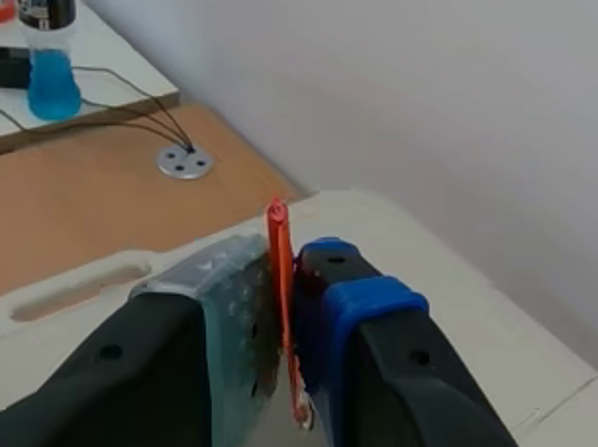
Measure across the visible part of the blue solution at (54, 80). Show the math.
Real span ≈ 9.2 cm
Edge pixels: (54, 49), (54, 120)
Span in the image = 120 - 49 = 71 px
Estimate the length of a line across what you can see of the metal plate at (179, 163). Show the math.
Real span ≈ 7.2 cm
Edge pixels: (157, 160), (211, 165)
Span in the image = √((211 - 157)² + (165 - 160)²) = 54 px
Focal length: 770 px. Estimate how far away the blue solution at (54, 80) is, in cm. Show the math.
Distance = focal length · real span / span in the image = 770 · 9.2 / 71 = 99.8 cm
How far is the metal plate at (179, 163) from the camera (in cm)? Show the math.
Distance = focal length · real span / span in the image = 770 · 7.2 / 54 = 102.7 cm
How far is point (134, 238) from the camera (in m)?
0.903
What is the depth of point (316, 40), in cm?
89.2
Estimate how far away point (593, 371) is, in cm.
57.0
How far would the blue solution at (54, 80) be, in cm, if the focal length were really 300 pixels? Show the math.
Distance = focal length · real span / span in the image = 300 · 9.2 / 71 = 38.9 cm
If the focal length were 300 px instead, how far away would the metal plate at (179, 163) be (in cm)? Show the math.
Distance = focal length · real span / span in the image = 300 · 7.2 / 54 = 40.0 cm
